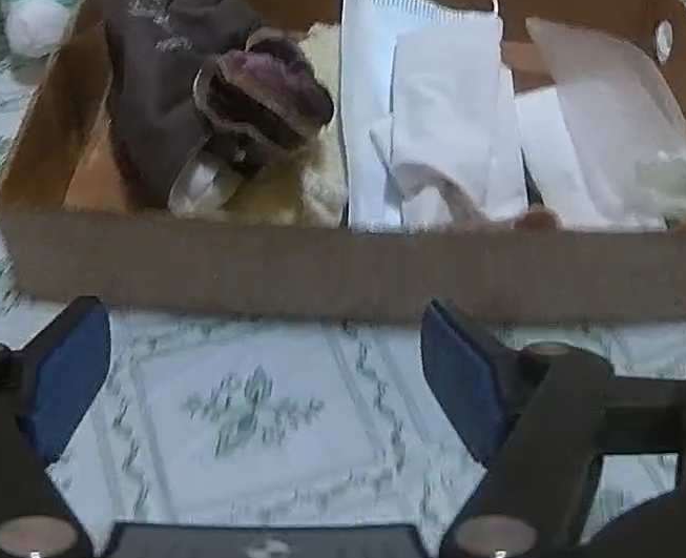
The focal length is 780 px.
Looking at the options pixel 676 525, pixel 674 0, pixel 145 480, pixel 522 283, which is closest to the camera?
pixel 676 525

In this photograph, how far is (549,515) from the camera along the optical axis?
71 mm

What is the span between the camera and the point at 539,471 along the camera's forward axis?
78mm

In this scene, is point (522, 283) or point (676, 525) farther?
point (522, 283)

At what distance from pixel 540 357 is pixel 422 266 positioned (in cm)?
19.4

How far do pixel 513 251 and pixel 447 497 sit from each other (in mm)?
96

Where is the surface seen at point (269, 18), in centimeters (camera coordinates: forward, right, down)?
(44.3, -4.3, -15.3)

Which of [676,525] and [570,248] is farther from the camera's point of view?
[570,248]

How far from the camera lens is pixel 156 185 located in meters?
0.323

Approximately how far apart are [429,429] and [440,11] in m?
0.218

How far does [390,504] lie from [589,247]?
122mm

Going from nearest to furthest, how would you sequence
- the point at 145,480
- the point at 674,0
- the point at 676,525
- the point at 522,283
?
the point at 676,525, the point at 145,480, the point at 522,283, the point at 674,0

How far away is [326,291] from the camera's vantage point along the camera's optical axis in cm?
31.3

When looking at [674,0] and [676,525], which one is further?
[674,0]

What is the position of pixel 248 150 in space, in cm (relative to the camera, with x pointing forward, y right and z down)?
(32.5, -4.0, -5.4)

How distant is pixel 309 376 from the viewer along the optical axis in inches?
12.46

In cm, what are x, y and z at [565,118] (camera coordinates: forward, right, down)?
(35.8, 10.7, -7.3)

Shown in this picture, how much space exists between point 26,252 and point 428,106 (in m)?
0.190

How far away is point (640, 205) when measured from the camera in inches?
12.85

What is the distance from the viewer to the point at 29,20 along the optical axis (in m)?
0.389

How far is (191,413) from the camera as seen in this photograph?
302mm

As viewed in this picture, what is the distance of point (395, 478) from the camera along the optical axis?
0.958 feet

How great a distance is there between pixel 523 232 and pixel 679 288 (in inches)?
3.53
